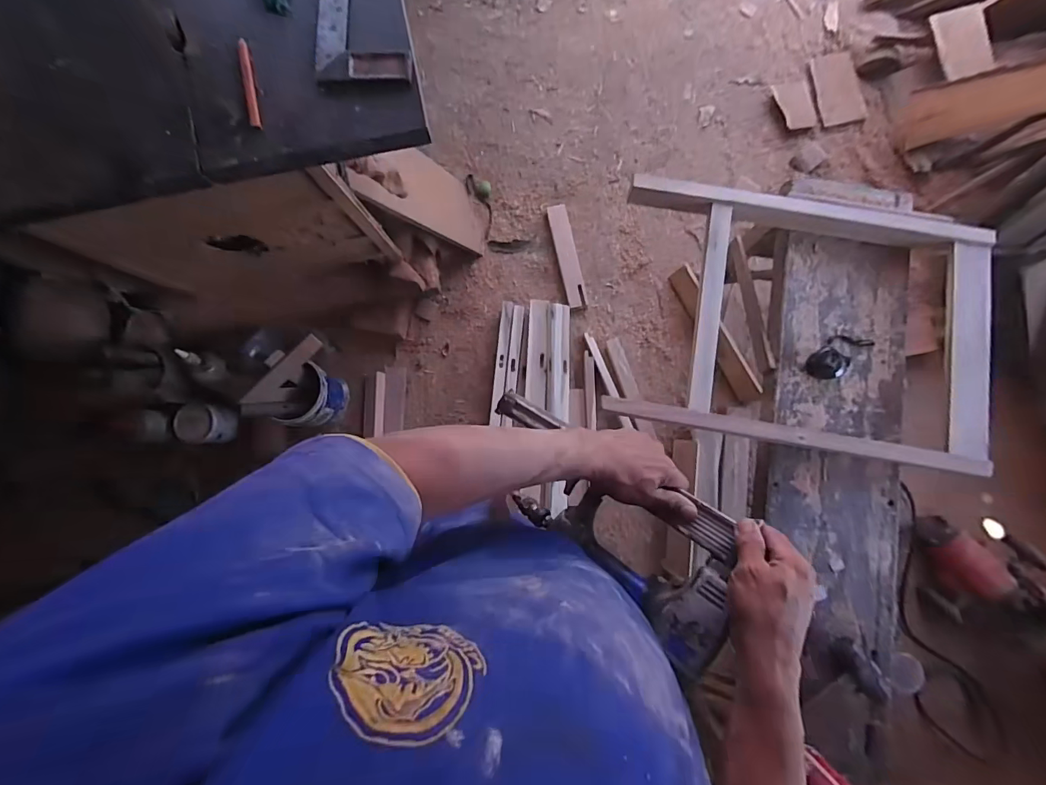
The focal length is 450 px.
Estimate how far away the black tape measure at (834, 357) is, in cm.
88.7
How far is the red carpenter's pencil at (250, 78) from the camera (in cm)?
57.6
